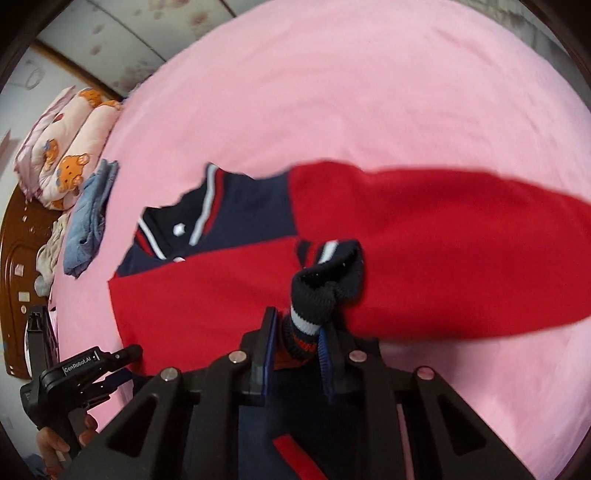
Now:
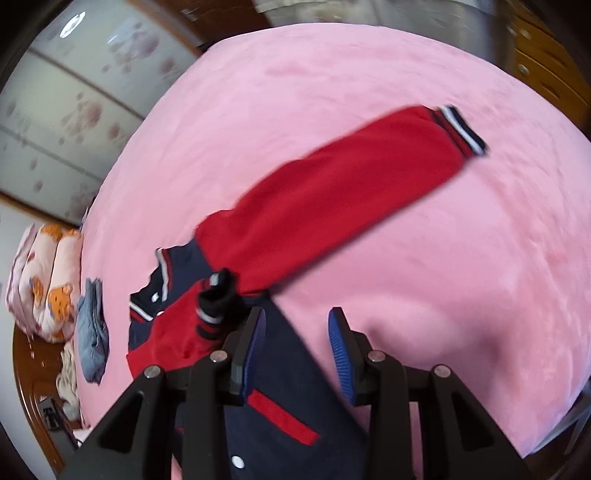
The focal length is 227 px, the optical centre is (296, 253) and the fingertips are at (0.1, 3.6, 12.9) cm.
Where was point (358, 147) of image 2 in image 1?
[553, 214]
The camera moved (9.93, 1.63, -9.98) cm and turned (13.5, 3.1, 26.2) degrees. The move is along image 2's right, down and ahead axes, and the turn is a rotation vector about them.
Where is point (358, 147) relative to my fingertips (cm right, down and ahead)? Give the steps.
Match in image 1: (553, 214)
Lens distortion: too large to triangulate
Depth ≈ 18.9 cm
Right of the camera ≈ 5.8 cm
Down from the camera ≈ -9.9 cm
Offset = (right, down, depth) - fingertips = (5.8, -9.9, 18.9) - (0.1, 3.6, 12.9) = (5.7, -13.5, 6.0) cm
Would closing now pinch that exact spot? no
